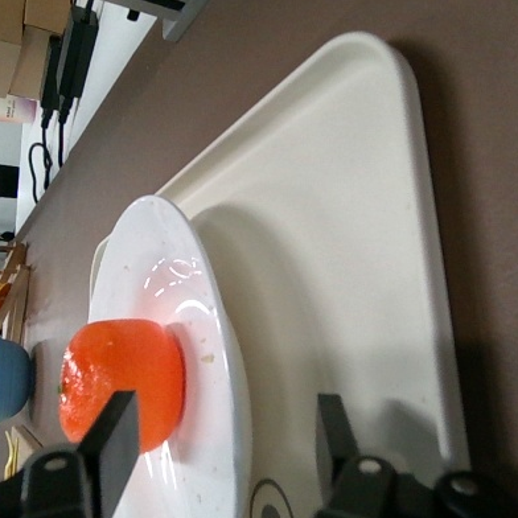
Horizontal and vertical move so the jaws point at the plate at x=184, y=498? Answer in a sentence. To line the gripper up with the plate at x=184, y=498, it should move 30 mm to the left and 94 mm down.
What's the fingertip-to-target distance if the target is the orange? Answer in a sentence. From the fingertips, the distance to the orange comes to 106 mm.
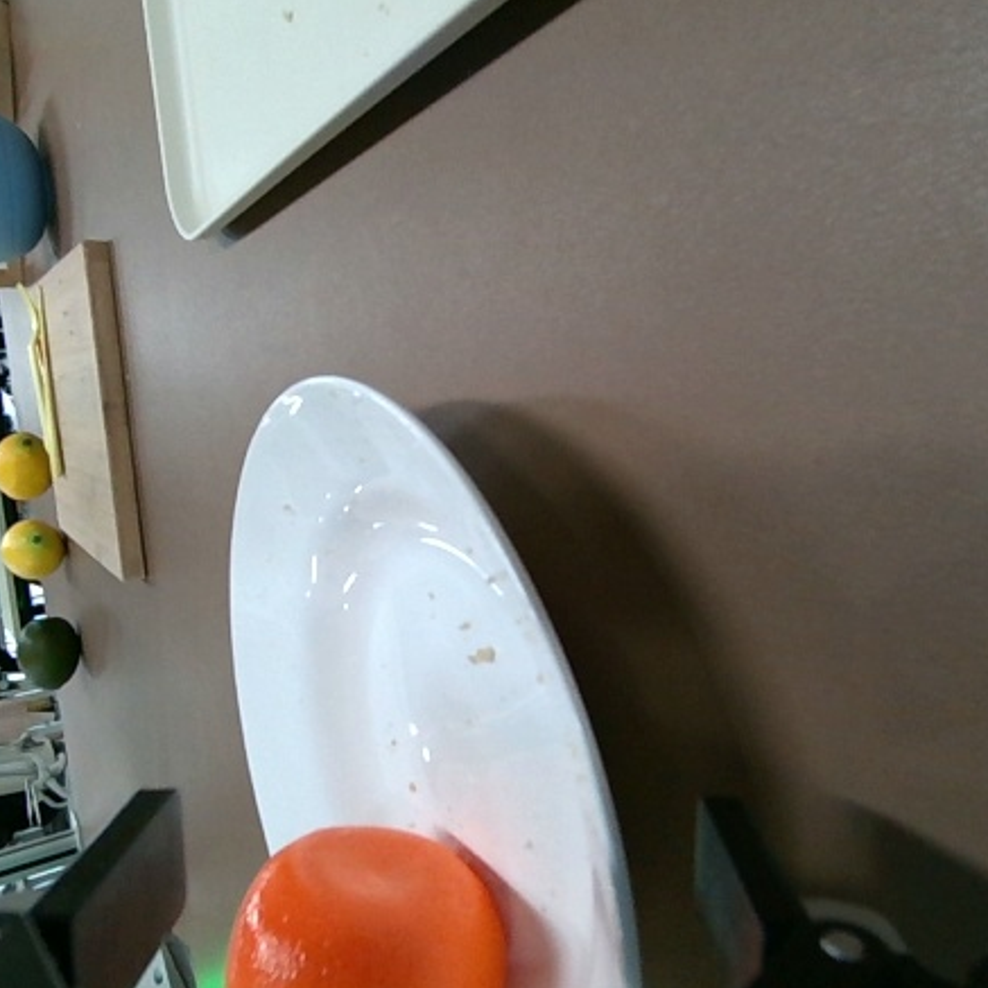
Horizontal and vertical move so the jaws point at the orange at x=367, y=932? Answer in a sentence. To line the gripper up with the orange at x=367, y=932, it should move 23 mm to the left and 56 mm down.
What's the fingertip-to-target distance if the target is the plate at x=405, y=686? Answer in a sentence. From the fingertips, the distance to the plate at x=405, y=686 comes to 117 mm.
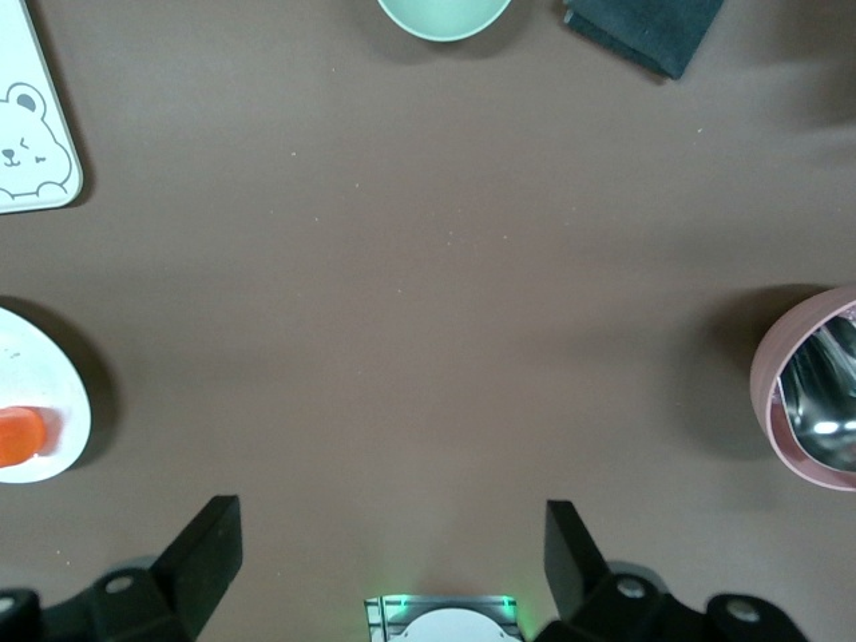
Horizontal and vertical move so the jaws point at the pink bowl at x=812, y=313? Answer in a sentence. To line the gripper up with the pink bowl, it should move 341 mm to the right and 35 mm up.
